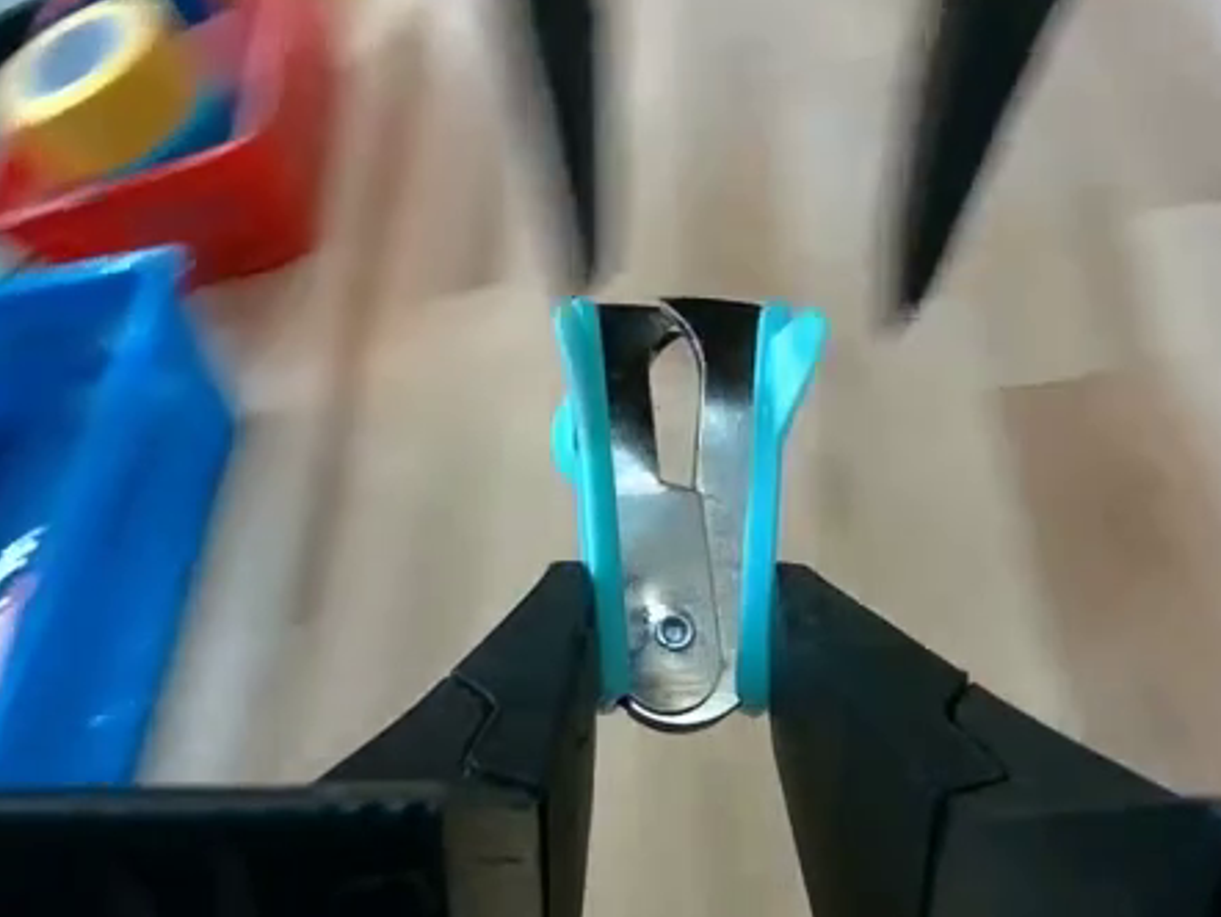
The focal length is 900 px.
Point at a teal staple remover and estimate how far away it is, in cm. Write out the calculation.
Pixel: (678, 539)
Edge pixels: (680, 727), (691, 299)
Apparent size = √((691 - 680)² + (727 - 299)²) = 428 px
Physical size ≈ 5.2 cm
Depth = focal length · physical size / apparent size = 900 · 5.2 / 428 = 10.9 cm
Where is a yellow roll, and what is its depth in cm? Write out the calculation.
Pixel: (87, 100)
Edge pixels: (6, 136), (184, 47)
Apparent size = √((184 - 6)² + (136 - 47)²) = 199 px
Physical size ≈ 6.3 cm
Depth = focal length · physical size / apparent size = 900 · 6.3 / 199 = 28.5 cm
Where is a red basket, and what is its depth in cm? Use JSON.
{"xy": [222, 203], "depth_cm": 29.5}
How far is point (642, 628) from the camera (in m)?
0.101
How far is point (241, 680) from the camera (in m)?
0.240
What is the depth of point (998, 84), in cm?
11.2
